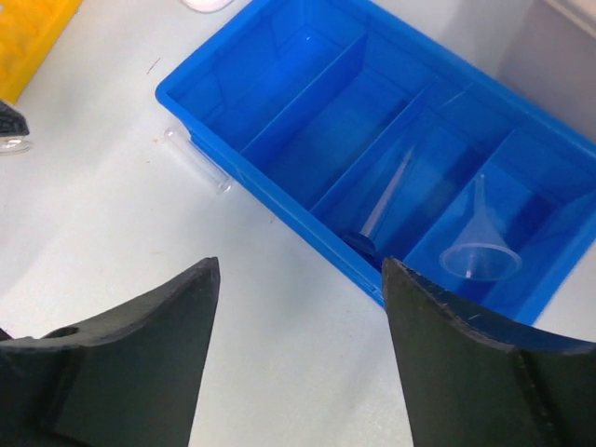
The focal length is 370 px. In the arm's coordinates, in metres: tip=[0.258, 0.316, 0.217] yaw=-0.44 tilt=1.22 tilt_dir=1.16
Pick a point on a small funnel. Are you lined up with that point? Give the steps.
Small funnel: at (479, 256)
Going straight down, the gripper lands at: (320, 314)
Gap right in the image ≈ 0.141 m
Gap up in the image ≈ 0.045 m
Image right, in the arm's axes = (cos(yaw), sin(yaw)) = (cos(-0.44), sin(-0.44)) = (0.905, -0.426)
Image up, in the arm's axes = (-sin(yaw), cos(yaw)) = (0.426, 0.905)
Move = gap right × image right + gap up × image up = 0.141 × (0.905, -0.426) + 0.045 × (0.426, 0.905) = (0.147, -0.019) m
Target = tip + move = (0.258, 0.316) + (0.147, -0.019) = (0.405, 0.297) m
Length of the move = √(0.147² + (-0.019)²) = 0.148 m
Lined up (within 0.02 m)? 0.148 ≥ 0.02, so no
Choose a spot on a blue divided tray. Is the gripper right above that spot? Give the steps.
Blue divided tray: at (309, 98)
Going straight down, the gripper lands at: (320, 314)
Gap right in the image ≈ -0.005 m
Gap up in the image ≈ 0.198 m
Image right, in the arm's axes = (cos(yaw), sin(yaw)) = (cos(-0.44), sin(-0.44)) = (0.905, -0.426)
Image up, in the arm's axes = (-sin(yaw), cos(yaw)) = (0.426, 0.905)
Move = gap right × image right + gap up × image up = -0.005 × (0.905, -0.426) + 0.198 × (0.426, 0.905) = (0.080, 0.181) m
Target = tip + move = (0.258, 0.316) + (0.080, 0.181) = (0.338, 0.497) m
Length of the move = √(0.080² + 0.181²) = 0.198 m
Lined up (within 0.02 m)? 0.198 ≥ 0.02, so no
